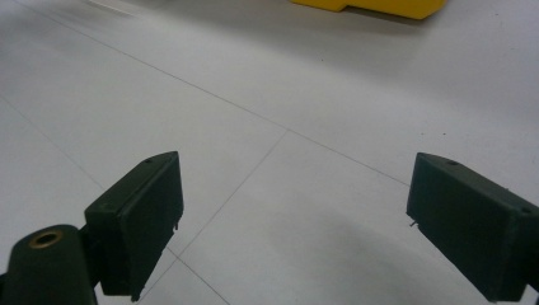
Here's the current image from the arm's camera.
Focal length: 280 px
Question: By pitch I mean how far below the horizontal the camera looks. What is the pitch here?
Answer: 54°

